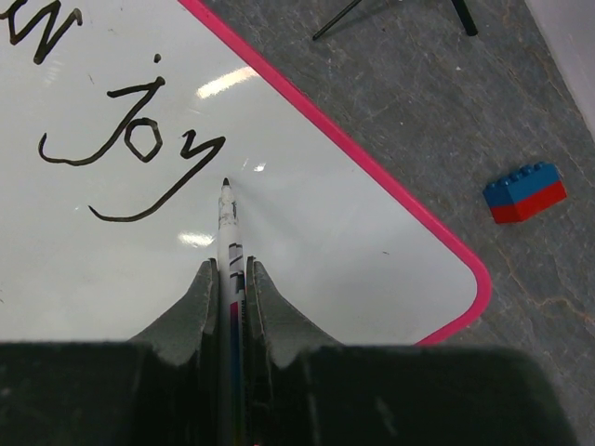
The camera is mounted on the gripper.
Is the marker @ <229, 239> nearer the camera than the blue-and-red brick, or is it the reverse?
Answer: marker
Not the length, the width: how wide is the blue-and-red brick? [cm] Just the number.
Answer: 4.6
